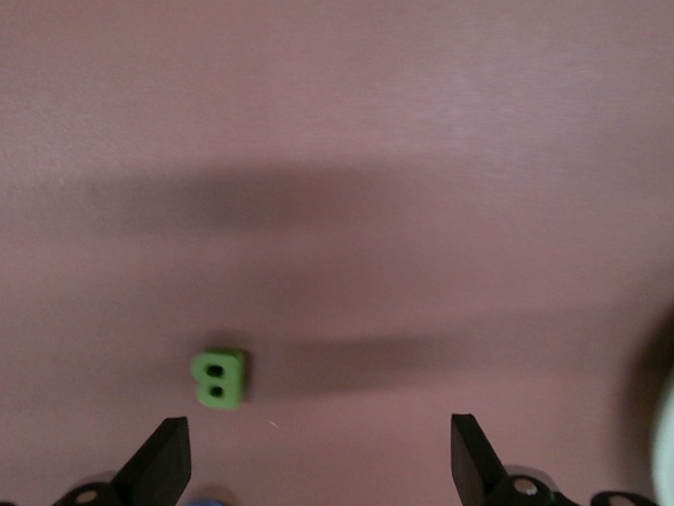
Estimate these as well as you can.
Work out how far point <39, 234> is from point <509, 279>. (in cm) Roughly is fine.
24
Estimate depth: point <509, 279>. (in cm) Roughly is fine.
21
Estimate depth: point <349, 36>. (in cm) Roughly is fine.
19
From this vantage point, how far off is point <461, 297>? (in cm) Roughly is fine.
22
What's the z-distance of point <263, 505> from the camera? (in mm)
251
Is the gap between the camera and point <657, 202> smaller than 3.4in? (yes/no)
no
